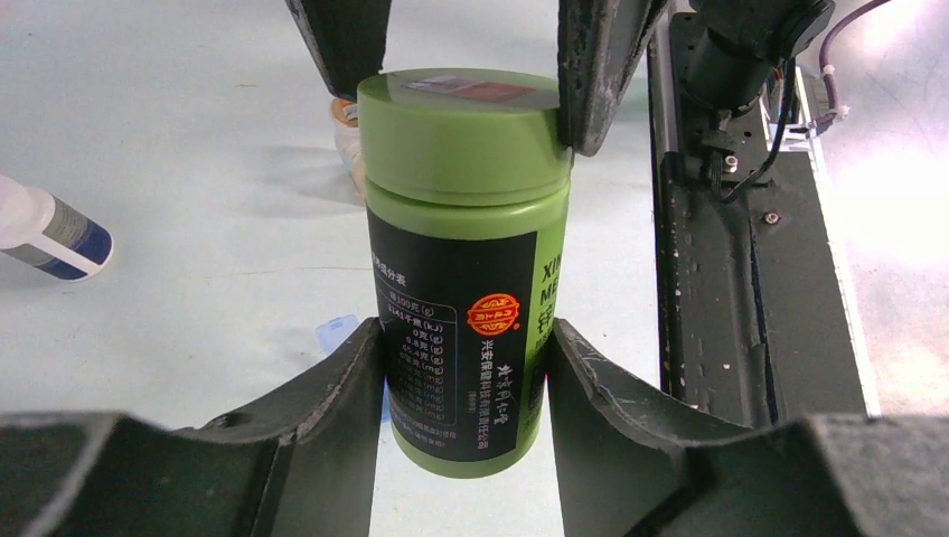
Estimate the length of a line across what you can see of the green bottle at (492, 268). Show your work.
True size ≈ 4.5 cm
Edges: (375, 279), (559, 263)
Size in pixels = √((559 - 375)² + (279 - 263)²) = 185 px
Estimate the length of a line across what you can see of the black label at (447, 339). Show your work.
True size ≈ 3.7 cm
Edges: (384, 334), (525, 346)
Size in pixels = √((525 - 384)² + (346 - 334)²) = 142 px
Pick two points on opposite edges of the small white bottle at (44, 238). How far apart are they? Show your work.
True size ≈ 5.4 cm
Edges: (32, 266), (62, 202)
Size in pixels = √((62 - 32)² + (266 - 202)²) = 71 px
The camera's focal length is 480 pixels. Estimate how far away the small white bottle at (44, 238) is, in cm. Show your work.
Depth = focal length · true size / size in pixels = 480 · 5.4 / 71 = 36.5 cm
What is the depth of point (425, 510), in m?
0.058
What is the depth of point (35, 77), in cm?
49.3
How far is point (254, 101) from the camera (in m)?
0.462
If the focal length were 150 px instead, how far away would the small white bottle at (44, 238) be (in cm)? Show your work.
Depth = focal length · true size / size in pixels = 150 · 5.4 / 71 = 11.4 cm
